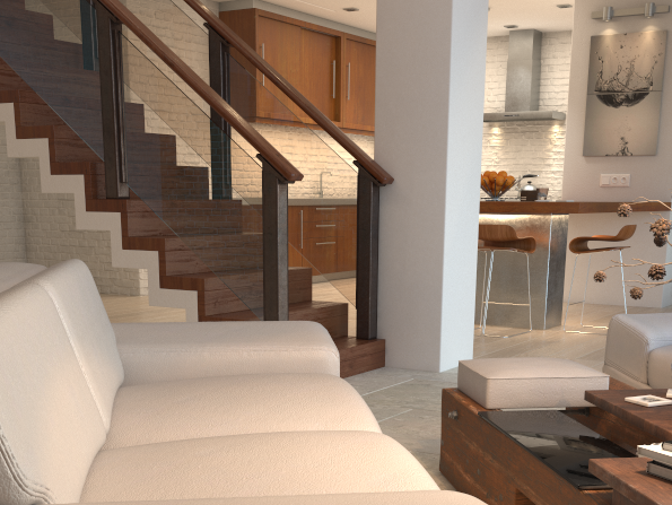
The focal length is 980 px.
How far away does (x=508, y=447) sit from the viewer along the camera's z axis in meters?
2.68

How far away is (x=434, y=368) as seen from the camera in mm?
5501

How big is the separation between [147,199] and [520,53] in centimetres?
781

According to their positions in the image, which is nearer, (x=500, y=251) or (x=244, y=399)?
(x=244, y=399)

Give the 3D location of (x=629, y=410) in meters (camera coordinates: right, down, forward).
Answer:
(0.80, 0.42, 2.65)

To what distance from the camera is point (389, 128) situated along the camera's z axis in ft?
18.4

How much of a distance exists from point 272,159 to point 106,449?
2669 mm

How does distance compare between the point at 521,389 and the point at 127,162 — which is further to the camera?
the point at 127,162

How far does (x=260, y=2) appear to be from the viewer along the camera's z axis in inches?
414

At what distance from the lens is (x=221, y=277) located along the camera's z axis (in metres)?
5.05

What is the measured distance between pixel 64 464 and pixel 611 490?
1.22 metres

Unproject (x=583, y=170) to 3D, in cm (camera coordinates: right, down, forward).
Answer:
(225, -72, 932)

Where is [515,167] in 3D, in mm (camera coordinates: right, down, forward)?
(2194, -997, 12544)

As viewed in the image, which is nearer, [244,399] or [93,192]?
[244,399]

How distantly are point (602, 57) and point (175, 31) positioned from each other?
4.41 metres

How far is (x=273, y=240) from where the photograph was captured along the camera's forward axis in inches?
190

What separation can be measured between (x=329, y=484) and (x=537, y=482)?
0.88m

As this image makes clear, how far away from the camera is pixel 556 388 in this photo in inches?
121

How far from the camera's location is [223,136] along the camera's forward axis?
197 inches

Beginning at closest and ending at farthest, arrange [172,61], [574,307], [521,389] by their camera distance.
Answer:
[521,389]
[172,61]
[574,307]

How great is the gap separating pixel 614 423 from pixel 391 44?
3042 mm

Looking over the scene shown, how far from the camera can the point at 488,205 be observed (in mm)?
7125

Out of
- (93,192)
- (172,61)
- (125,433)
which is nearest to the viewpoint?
(125,433)
